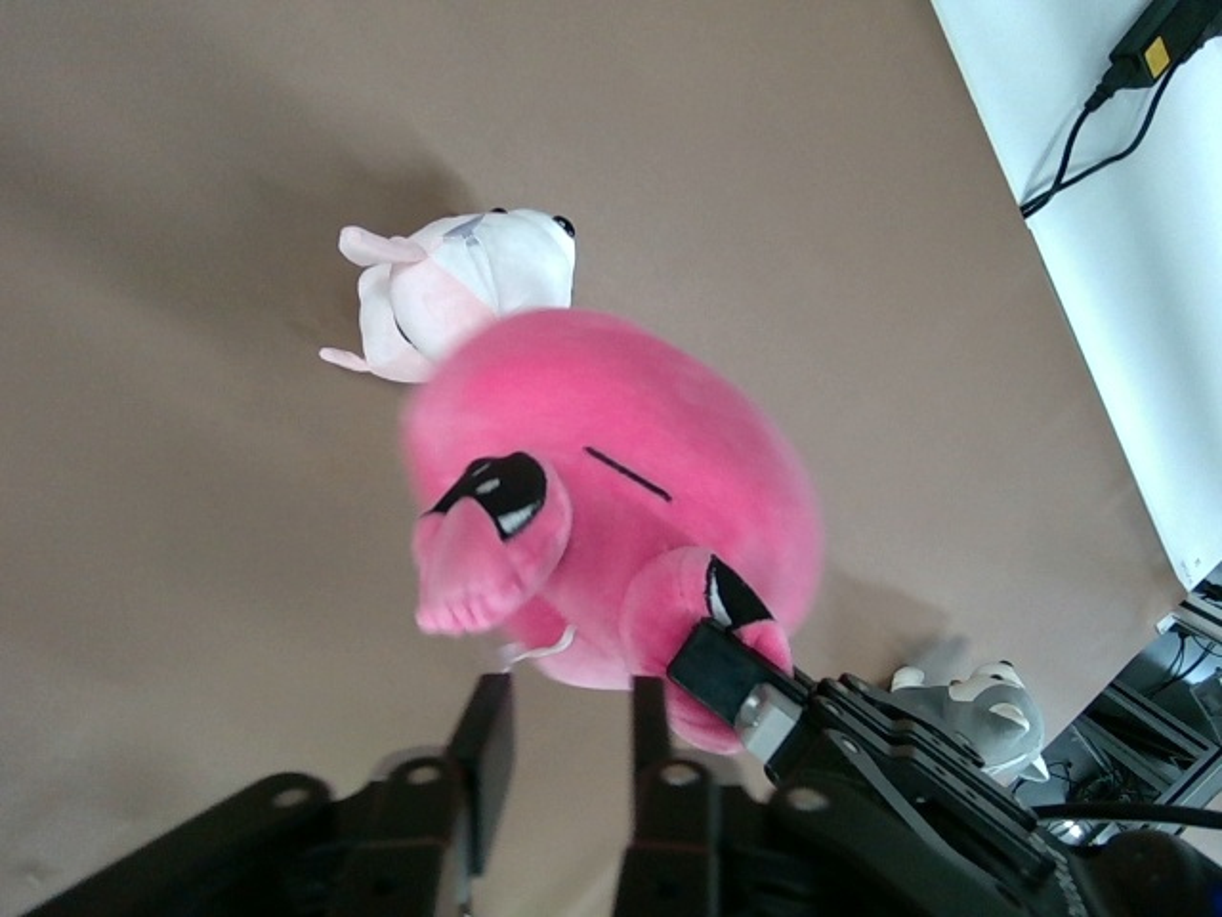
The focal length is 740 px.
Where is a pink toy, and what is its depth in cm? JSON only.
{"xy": [600, 482], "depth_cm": 32.5}
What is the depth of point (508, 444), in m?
0.329
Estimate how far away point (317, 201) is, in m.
0.495
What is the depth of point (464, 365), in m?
0.348
